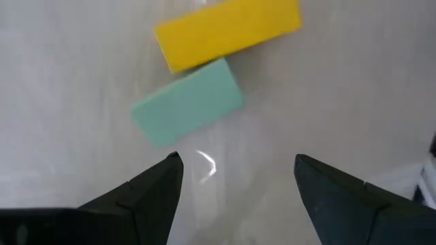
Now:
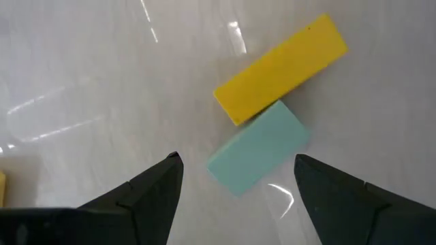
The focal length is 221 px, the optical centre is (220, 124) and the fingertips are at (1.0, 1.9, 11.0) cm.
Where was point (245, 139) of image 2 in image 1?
[178, 91]
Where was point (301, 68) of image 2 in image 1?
[253, 28]
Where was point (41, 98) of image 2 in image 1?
out of view
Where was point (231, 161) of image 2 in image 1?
[159, 112]
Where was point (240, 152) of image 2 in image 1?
[170, 104]
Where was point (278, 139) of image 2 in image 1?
[212, 99]
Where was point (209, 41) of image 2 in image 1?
out of view
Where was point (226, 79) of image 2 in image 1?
[170, 19]
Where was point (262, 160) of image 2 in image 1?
[192, 119]
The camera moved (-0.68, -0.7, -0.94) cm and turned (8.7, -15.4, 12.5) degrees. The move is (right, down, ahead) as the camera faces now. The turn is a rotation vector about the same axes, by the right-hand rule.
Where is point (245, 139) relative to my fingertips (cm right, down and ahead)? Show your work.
In image 1: (178, 91)
Lens distortion: small
Without the rotation = (178, 91) rotated by (-8.7, 15.4, -12.5) degrees = (235, 128)
Disparity in y = 128 - 139 = -11 px
Pixels from centre = 128 - 124 = 4 px
Depth = (focal length * move down - pixels from centre * move ahead) / disparity = (221 * (-0.7) - 4 * (-0.94)) / (-11) = (-154.7 - (-3.76)) / (-11) = -150.94 / (-11) = 13.7 cm
Right of the camera = (x - centre x) * depth / focal length = (245 - 220) * 13.7 / 221 = 1.5 cm
Down from the camera = (y - centre y) * depth / focal length = (139 - 124) * 13.7 / 221 = 0.9 cm
From the fingertips = (right, down, depth) - fingertips = (1.5, 0.9, 13.7) - (1.0, 1.9, 11.0) = (0.5, -1.0, 2.7) cm
Would the fingertips close on that exact spot? no
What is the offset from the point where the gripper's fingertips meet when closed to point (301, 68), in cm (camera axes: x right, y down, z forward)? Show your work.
In image 1: (253, 28)
Lens distortion: small
Without the rotation = (253, 28) rotated by (-8.7, 15.4, -12.5) degrees = (295, 50)
Disparity in y = 50 - 68 = -18 px
Pixels from centre = 50 - 124 = -74 px
Depth = (focal length * move down - pixels from centre * move ahead) / disparity = (221 * (-0.7) - (-74) * (-0.94)) / (-18) = (-154.7 - 69.56) / (-18) = -224.26 / (-18) = 12.5 cm
Right of the camera = (x - centre x) * depth / focal length = (301 - 220) * 12.5 / 221 = 4.6 cm
Down from the camera = (y - centre y) * depth / focal length = (68 - 124) * 12.5 / 221 = -3.2 cm
From the fingertips = (right, down, depth) - fingertips = (4.6, -3.2, 12.5) - (1.0, 1.9, 11.0) = (3.6, -5.1, 1.5) cm
Would the fingertips close on that exact spot? no
